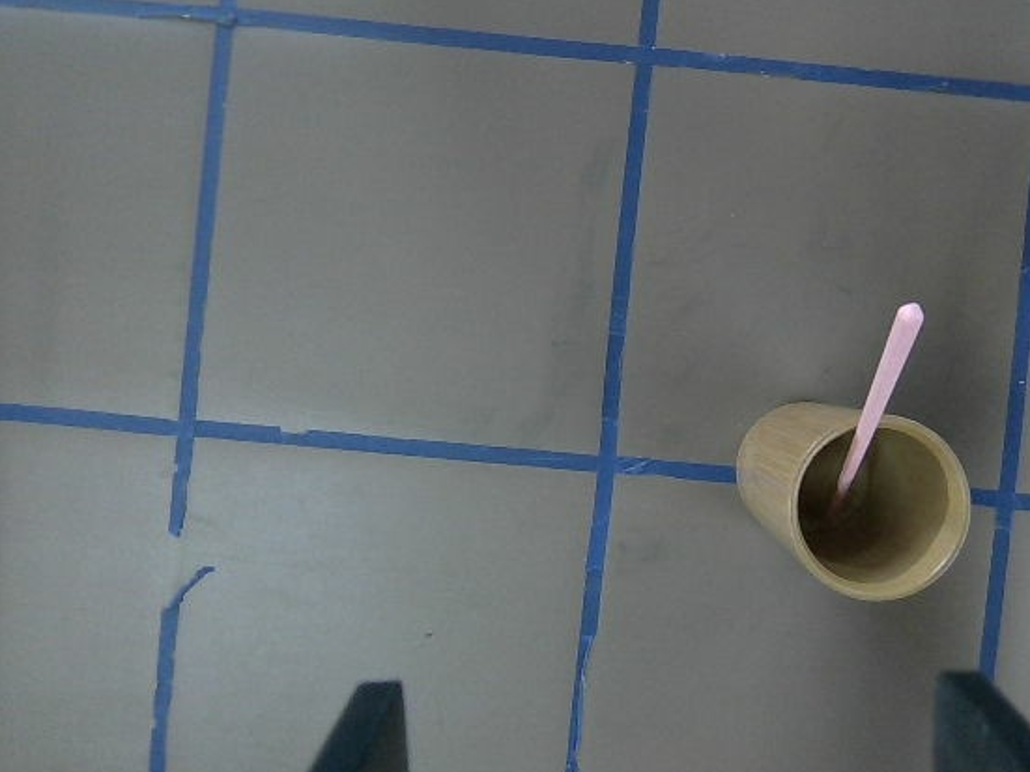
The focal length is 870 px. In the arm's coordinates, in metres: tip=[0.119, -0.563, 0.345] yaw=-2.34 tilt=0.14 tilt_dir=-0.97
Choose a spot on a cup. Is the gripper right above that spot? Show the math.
Cup: pixel (892, 539)
Going straight down, the gripper lands at: (611, 502)
Offset right in the picture ≈ 0.138 m
Offset up in the picture ≈ -0.014 m
Picture right, in the arm's axes = (cos(yaw), sin(yaw)) = (cos(-2.34), sin(-2.34)) = (-0.696, -0.718)
Picture up, in the arm's axes = (-sin(yaw), cos(yaw)) = (0.718, -0.696)
Move = offset right × picture right + offset up × picture up = 0.138 × (-0.696, -0.718) + (-0.014) × (0.718, -0.696) = (-0.106, -0.089) m
Target = tip + move = (0.119, -0.563) + (-0.106, -0.089) = (0.013, -0.652) m
Distance to move = √((-0.106)² + (-0.089)²) = 0.138 m
Lined up (within 0.02 m)? 0.138 ≥ 0.02, so no
